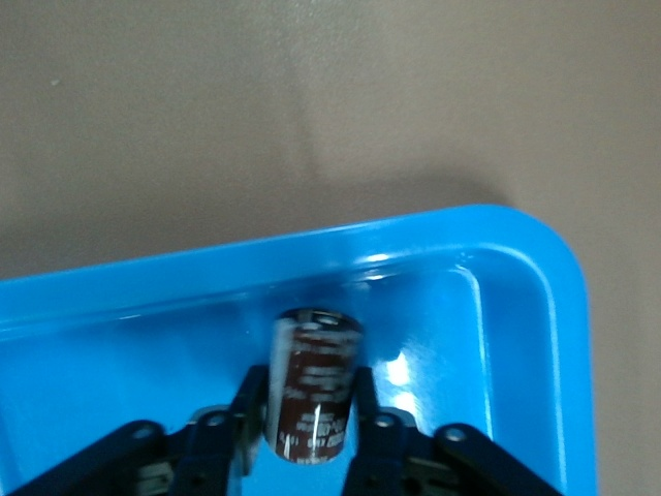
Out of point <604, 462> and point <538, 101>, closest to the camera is point <538, 101>.
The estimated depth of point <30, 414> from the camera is 15 centimetres.
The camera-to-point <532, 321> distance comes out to 14 centimetres.
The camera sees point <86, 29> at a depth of 13 centimetres.
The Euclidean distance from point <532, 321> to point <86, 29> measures 18 centimetres.
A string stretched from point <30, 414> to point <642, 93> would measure 26 centimetres.
